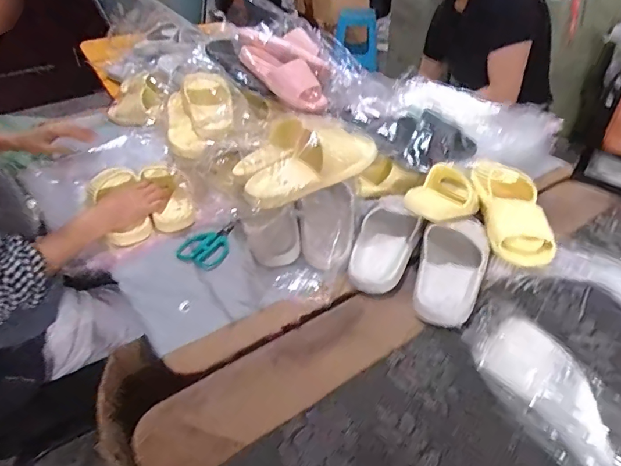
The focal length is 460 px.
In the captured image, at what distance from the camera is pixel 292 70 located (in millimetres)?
1026

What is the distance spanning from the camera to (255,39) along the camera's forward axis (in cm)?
104.6

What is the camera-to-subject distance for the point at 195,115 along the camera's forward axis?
0.898 metres

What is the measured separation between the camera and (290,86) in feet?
3.378

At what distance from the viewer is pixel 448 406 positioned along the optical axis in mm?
579

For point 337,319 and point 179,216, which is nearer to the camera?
point 337,319

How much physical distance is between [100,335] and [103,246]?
222 millimetres

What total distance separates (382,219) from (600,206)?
435mm

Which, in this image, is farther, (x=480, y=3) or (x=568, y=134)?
(x=568, y=134)

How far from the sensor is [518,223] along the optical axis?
31.63 inches

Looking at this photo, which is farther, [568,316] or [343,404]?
[568,316]

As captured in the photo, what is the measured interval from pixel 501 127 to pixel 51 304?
1.009 meters

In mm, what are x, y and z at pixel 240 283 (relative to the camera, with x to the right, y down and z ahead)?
(-113, 82, 748)

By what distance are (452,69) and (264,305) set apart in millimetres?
1147

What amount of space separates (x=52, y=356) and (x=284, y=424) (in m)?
0.510

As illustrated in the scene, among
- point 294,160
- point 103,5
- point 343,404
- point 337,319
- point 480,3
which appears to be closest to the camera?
point 343,404

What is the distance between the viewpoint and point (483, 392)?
59.0 cm

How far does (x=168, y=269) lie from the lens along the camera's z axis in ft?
2.569

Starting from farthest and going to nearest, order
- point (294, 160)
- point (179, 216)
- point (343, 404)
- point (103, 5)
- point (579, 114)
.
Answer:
point (579, 114)
point (103, 5)
point (179, 216)
point (294, 160)
point (343, 404)

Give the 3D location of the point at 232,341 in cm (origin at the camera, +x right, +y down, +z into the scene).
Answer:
(-11.3, 15.7, 66.9)

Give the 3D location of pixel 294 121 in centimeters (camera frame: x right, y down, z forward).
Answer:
(-2.9, -20.3, 83.5)

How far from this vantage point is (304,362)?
62.2 cm

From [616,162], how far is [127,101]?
215.3cm
